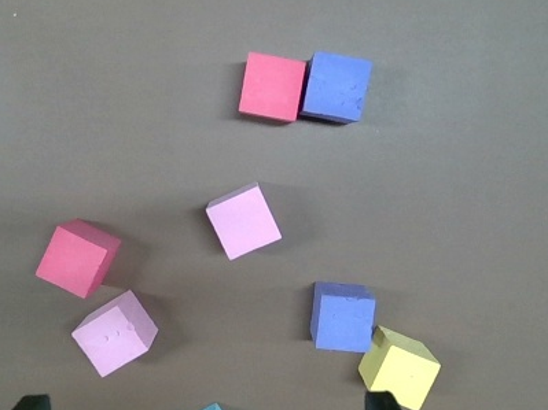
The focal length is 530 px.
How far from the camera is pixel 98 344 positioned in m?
0.558

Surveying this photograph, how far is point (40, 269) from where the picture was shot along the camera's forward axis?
1.798 ft

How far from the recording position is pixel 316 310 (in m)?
0.587

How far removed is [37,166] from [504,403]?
61.7cm

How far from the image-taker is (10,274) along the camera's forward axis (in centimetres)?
61.0

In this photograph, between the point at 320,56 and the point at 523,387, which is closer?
the point at 320,56

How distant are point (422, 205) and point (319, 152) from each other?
5.18 inches

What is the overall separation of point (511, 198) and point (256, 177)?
0.951 ft

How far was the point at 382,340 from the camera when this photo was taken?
23.37 inches

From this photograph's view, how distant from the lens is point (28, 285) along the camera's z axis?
61.3cm

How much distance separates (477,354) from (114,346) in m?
0.418

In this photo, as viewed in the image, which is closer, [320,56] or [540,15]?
[320,56]

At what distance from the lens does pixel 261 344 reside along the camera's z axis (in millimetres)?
629

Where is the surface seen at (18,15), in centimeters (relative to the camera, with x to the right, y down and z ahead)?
(-28.4, -21.1, 57.3)

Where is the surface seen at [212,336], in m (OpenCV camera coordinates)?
(-0.074, 0.156, 0.626)

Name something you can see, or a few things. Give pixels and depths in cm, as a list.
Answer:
- pink block [242,221]: 54.5 cm

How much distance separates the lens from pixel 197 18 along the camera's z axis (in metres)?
0.580

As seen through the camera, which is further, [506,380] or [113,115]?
[506,380]
